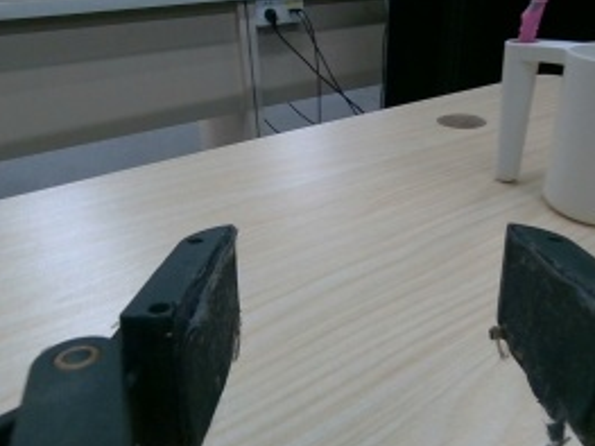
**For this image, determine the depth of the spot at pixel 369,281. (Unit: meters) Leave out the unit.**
0.257

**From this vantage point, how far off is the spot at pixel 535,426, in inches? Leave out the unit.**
6.8

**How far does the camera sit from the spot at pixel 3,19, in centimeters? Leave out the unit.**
122.2

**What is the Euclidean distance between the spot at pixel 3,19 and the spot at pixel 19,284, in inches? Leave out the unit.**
47.7

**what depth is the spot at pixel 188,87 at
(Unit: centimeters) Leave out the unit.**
152.2

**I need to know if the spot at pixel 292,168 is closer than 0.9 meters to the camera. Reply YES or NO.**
YES

